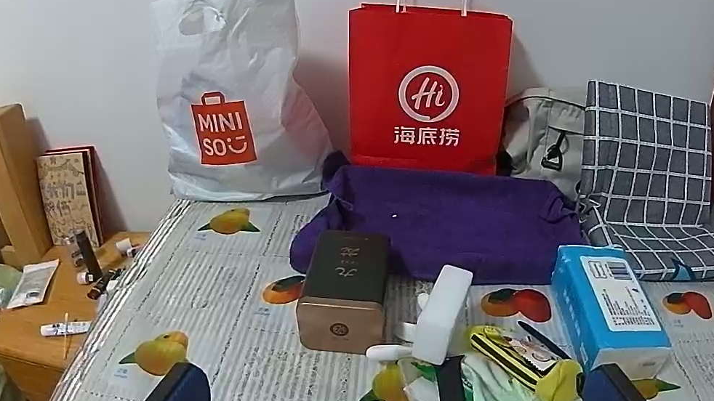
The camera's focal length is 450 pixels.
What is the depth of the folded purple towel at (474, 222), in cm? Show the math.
Physical size ≈ 35.1 cm
Opposite edges: (316, 213), (581, 229)
Size in the image = √((581 − 316)² + (229 − 213)²) = 265 px
Depth = focal length × physical size / size in the image = 450 × 35.1 / 265 = 59.6 cm
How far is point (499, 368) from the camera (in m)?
0.378
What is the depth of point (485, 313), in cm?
48.3
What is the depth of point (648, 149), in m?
0.598
